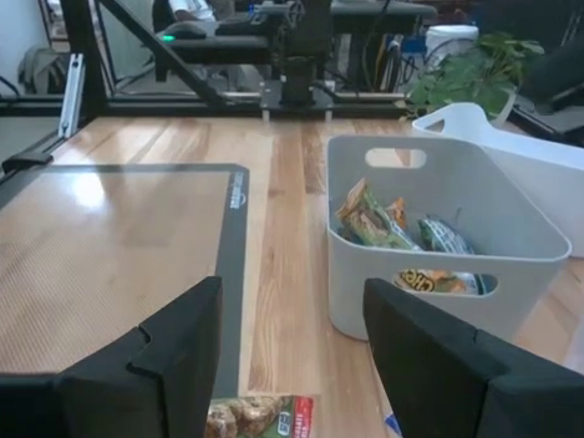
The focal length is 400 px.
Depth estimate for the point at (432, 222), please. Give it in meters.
0.374 meters, roughly.
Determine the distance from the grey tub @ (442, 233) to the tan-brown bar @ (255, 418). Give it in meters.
0.230 meters or so.
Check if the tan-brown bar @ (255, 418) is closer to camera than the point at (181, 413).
nope
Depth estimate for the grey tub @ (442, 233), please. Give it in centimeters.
Approximately 35.7 centimeters.
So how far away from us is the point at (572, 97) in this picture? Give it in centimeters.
Its depth is about 25.7 centimeters.
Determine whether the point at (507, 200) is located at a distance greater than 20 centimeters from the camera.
yep
